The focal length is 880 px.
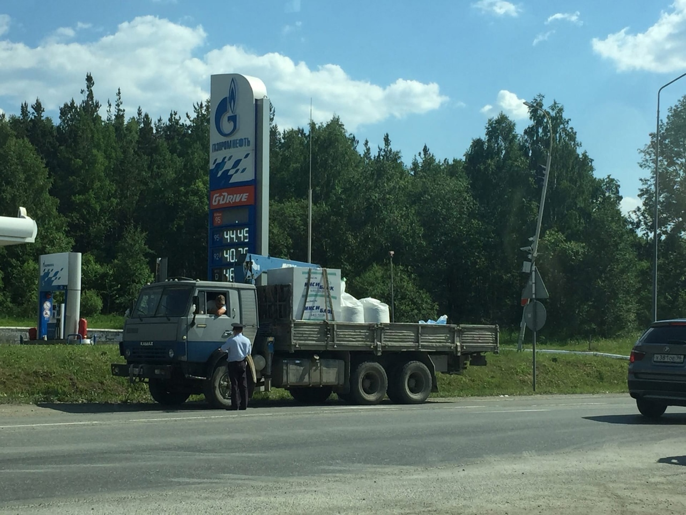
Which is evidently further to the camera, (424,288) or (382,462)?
(424,288)

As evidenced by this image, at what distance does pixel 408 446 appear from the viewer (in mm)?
10930

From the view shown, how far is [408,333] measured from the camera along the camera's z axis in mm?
19797

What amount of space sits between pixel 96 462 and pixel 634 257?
61504 millimetres

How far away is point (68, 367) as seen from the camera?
806 inches

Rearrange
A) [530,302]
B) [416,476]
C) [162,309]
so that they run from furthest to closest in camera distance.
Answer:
1. [530,302]
2. [162,309]
3. [416,476]

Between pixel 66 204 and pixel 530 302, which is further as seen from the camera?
pixel 66 204

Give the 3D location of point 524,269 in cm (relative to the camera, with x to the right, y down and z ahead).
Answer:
(634, 40, 3075)

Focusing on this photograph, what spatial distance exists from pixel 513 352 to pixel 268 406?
1629 centimetres

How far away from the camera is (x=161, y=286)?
17031 mm

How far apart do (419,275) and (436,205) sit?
22.2 feet

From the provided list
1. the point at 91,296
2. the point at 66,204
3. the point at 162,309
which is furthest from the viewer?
the point at 66,204

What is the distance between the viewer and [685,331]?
15141mm

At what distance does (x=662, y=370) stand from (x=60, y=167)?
71593mm

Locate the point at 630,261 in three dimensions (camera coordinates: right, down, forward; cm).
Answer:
(2099, 29, 6438)

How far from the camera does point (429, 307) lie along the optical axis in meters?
60.8

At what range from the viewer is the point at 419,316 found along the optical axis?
196 feet

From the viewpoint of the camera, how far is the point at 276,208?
6775cm

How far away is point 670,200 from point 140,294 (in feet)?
195

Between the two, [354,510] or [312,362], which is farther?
[312,362]

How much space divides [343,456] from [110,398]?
10886 mm

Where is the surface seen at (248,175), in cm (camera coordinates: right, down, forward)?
(-245, -213, 2298)

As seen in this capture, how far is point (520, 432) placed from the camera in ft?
42.2
